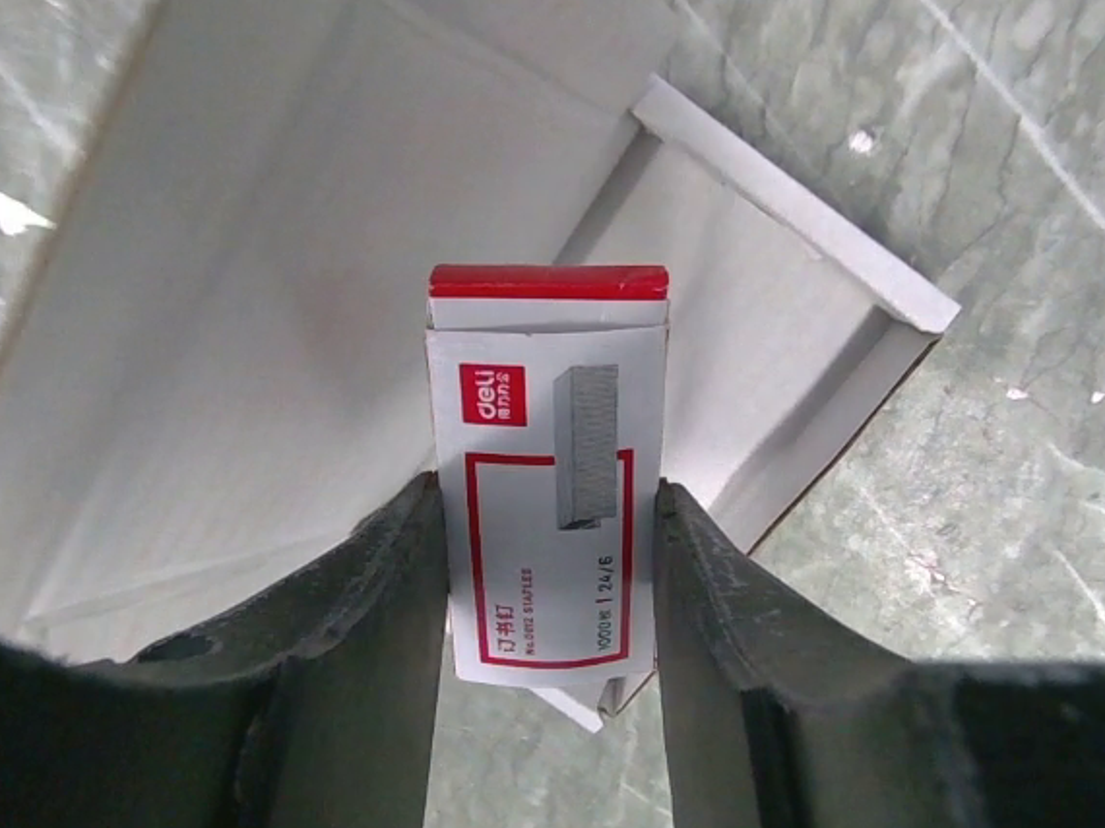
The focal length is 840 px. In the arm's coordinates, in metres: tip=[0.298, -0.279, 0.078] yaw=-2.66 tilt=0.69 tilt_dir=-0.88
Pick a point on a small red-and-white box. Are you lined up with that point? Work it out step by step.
Small red-and-white box: pixel (545, 332)
Going straight down, the gripper lands at: (558, 495)
Gap right in the picture ≈ 0.003 m
Gap up in the picture ≈ 0.032 m
Picture right, in the arm's axes = (cos(yaw), sin(yaw)) = (cos(-2.66), sin(-2.66)) = (-0.886, -0.463)
Picture up, in the arm's axes = (-sin(yaw), cos(yaw)) = (0.463, -0.886)
Move = gap right · picture right + gap up · picture up = 0.003 · (-0.886, -0.463) + 0.032 · (0.463, -0.886) = (0.012, -0.030) m
Goal = tip + move = (0.298, -0.279) + (0.012, -0.030) = (0.310, -0.309) m
Distance to move = √(0.012² + (-0.030)²) = 0.032 m
Lined up (within 0.02 m)? 0.032 ≥ 0.02, so no
